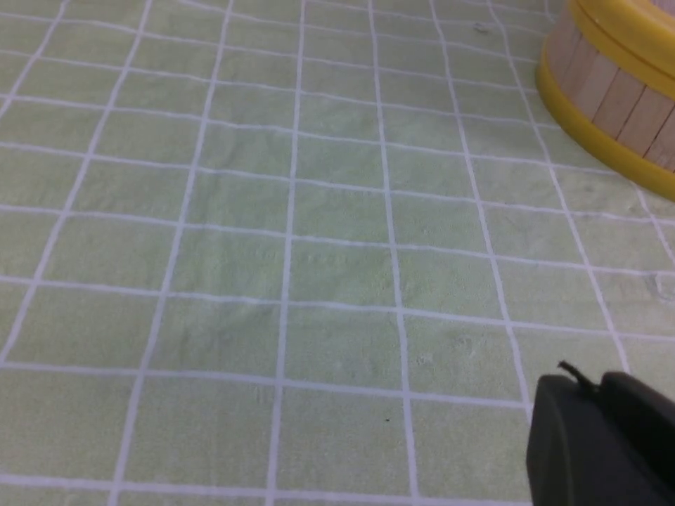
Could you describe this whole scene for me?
A pale green surface with a grid of white lines fills most of the view. Part of a rounded object with yellow bands and a pale, vertically lined side sits in the top right corner. A dark shape, probably part of the gripper, pokes in at the bottom right.

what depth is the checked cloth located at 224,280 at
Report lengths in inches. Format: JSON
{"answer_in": 10.2}

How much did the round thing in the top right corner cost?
Can't tell from a photo.

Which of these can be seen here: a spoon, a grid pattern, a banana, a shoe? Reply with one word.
Grid

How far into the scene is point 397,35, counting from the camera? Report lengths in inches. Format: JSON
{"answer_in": 17.1}

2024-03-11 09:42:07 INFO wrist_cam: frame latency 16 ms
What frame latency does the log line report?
16 ms

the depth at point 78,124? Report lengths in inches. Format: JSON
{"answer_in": 12.3}

